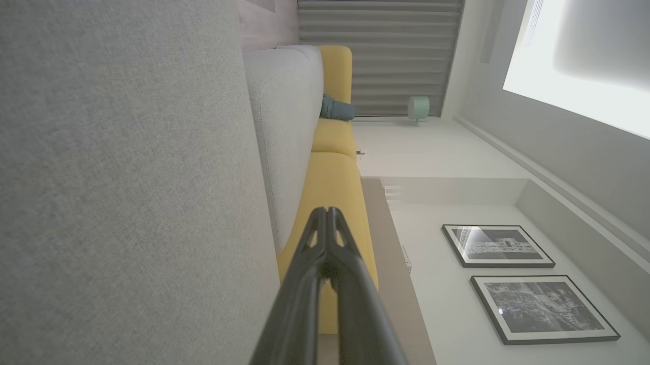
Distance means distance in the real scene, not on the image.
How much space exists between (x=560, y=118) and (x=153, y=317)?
2.97 m

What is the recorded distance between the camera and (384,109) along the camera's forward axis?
12.559 ft

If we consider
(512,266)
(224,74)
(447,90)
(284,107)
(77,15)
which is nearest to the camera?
(77,15)

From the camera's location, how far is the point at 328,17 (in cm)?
323.8

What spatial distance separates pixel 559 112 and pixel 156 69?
2.94m

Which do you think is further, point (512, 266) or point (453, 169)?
point (453, 169)

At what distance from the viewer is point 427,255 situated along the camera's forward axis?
5.832 ft

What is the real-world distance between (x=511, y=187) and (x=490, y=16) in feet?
7.84

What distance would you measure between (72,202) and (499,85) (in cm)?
370.4

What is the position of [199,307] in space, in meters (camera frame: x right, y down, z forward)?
(-0.118, 0.109, 0.231)

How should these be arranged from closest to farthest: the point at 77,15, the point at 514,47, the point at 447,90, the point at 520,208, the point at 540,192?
the point at 77,15 < the point at 540,192 < the point at 520,208 < the point at 514,47 < the point at 447,90

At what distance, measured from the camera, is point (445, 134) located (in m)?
3.15

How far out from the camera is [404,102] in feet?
12.36

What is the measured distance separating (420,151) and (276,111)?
232.9cm

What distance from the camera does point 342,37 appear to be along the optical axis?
3358 millimetres

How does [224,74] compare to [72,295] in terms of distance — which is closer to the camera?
[72,295]

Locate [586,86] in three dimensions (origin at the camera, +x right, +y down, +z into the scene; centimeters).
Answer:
(200.9, -81.3, 178.2)

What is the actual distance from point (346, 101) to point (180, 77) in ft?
9.09

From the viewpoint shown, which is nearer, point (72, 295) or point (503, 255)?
point (72, 295)

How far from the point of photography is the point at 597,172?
1.73m

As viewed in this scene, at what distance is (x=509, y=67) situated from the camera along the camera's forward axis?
2604 millimetres

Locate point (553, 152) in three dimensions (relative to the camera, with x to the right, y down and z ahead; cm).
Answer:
(202.9, -36.0, 212.4)

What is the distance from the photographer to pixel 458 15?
123.39 inches
